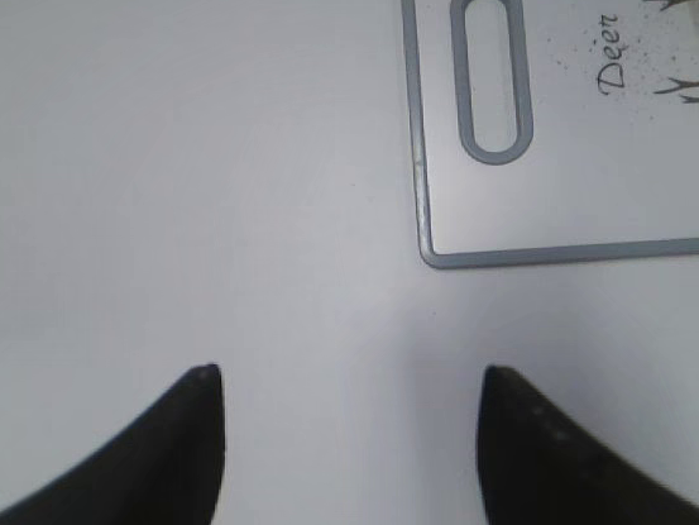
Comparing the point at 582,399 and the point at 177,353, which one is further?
the point at 177,353

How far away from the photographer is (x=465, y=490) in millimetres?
351

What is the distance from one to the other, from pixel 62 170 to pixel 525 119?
28.9cm

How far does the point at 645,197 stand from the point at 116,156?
0.315 meters

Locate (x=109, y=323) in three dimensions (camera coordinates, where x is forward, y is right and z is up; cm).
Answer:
(38.9, -15.0, -3.8)

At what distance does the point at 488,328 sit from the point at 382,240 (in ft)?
0.257

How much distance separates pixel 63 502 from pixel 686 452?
34.4 centimetres

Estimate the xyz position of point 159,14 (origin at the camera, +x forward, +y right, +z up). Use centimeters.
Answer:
(39.5, -12.2, 15.9)

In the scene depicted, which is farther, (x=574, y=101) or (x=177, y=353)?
(x=177, y=353)

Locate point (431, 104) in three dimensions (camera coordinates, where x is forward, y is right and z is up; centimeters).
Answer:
(35.9, 4.8, 9.2)

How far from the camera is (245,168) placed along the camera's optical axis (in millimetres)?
381

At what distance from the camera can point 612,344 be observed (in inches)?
13.54

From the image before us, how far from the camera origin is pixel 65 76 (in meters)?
0.403

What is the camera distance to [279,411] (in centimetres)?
36.9

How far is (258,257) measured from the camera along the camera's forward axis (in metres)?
0.377

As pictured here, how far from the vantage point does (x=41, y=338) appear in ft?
1.297

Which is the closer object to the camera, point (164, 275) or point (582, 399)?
point (582, 399)

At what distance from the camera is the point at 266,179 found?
0.379 metres

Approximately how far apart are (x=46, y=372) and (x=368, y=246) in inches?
8.63

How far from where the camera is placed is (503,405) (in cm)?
10.5

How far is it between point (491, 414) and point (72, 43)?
39.6cm

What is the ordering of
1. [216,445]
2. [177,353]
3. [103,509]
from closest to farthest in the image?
[103,509], [216,445], [177,353]

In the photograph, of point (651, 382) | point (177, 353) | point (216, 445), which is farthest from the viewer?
point (177, 353)
